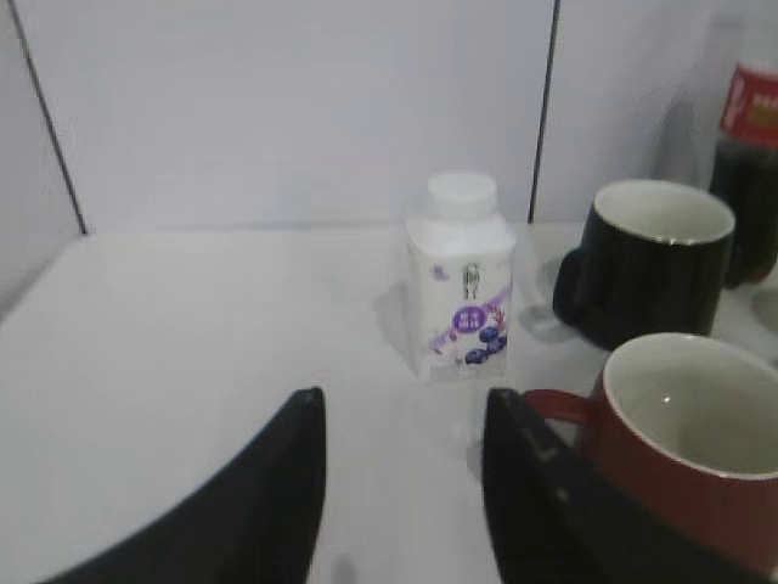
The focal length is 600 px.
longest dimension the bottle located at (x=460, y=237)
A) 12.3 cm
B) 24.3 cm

A

